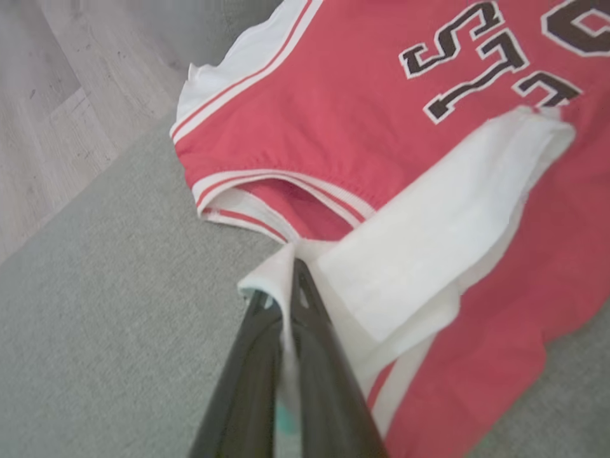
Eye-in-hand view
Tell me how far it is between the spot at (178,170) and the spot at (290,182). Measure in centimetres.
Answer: 9.1 centimetres
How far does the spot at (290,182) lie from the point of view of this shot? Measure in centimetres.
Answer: 17.3 centimetres
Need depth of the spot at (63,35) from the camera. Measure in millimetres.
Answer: 947 millimetres
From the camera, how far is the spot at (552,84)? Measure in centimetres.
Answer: 15.8 centimetres
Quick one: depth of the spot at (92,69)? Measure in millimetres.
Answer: 859 millimetres
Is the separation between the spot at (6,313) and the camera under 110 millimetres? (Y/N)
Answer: N
